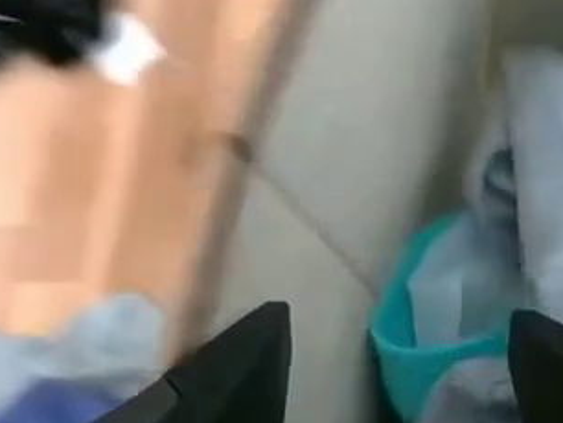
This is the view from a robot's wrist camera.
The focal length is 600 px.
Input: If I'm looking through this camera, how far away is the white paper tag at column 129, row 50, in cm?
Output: 37.8 centimeters
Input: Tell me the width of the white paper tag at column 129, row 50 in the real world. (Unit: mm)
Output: 40 millimeters
